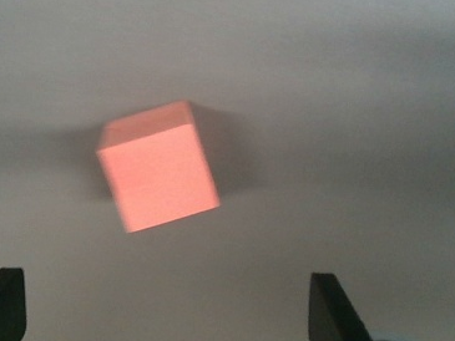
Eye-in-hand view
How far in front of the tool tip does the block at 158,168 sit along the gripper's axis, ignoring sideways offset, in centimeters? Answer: Something like 13.6 cm.
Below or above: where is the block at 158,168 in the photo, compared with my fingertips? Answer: In the photo, the block at 158,168 is above the fingertips.
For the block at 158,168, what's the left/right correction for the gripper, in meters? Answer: 0.014 m to the left to line up with the block at 158,168.
